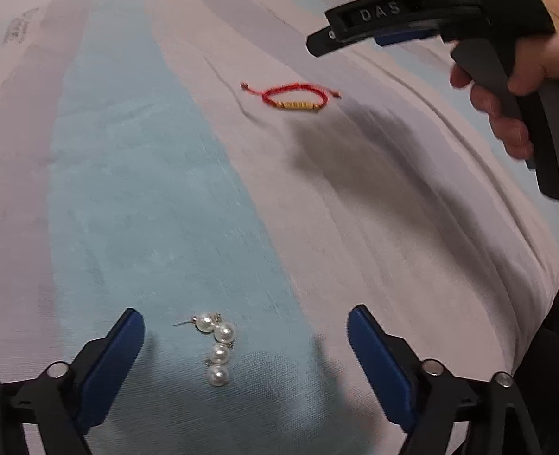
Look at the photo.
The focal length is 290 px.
### Report the depth value at the surface at <28, 243>. Roughly is fine. Write numbers in words.
one hundred forty-one millimetres

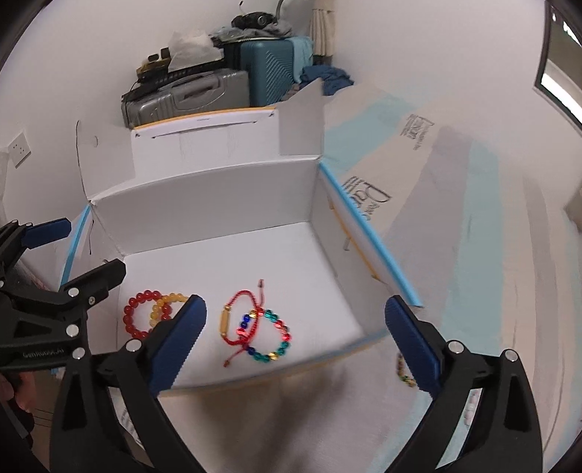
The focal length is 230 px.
### Report the depth value at the surface at <180, 395>. Roughly is fine. Write numbers in words.
one hundred ninety-two millimetres

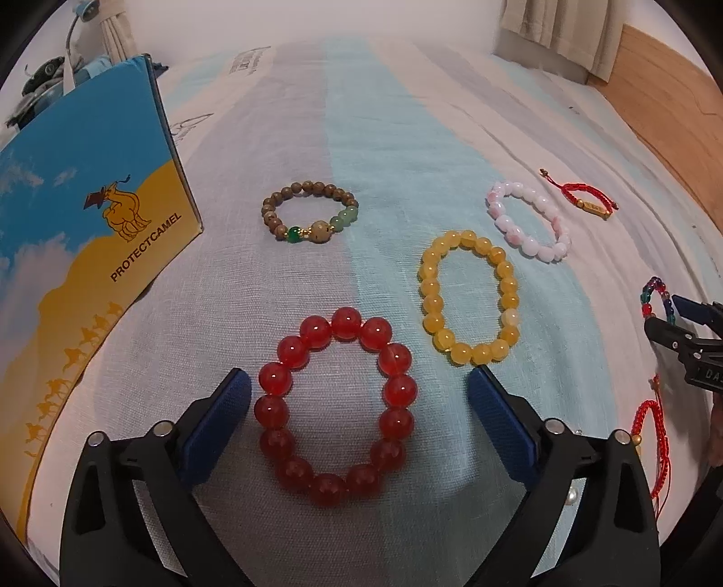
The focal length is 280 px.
### Report the depth value at the surface at <453, 369>. Roughly is fine. Write numbers in words.
one hundred thirteen millimetres

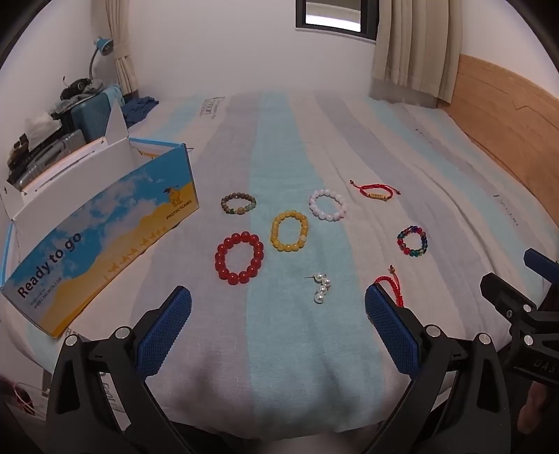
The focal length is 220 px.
### Report the depth value at the surface at <364, 162>. Roughly is fine. Write numbers in words.
five hundred sixteen millimetres

